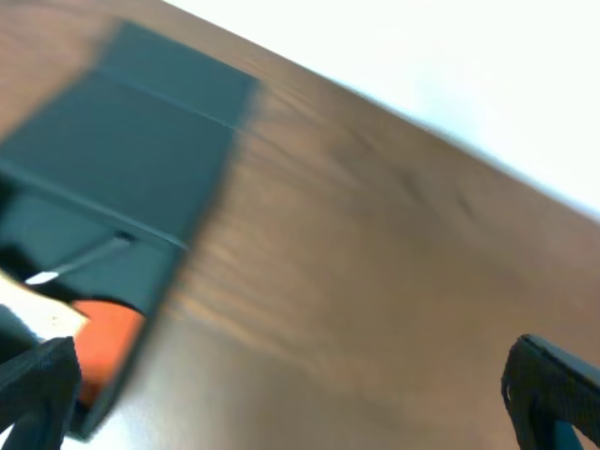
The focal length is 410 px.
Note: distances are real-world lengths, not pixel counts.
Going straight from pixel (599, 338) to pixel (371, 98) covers 0.424 metres.
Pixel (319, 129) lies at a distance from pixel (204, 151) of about 0.150 metres.
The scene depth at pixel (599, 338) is 0.547 metres.
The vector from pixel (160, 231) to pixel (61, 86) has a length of 0.239 metres.
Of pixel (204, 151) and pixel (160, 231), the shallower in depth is pixel (160, 231).
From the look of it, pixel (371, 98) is 0.524 metres from the camera.
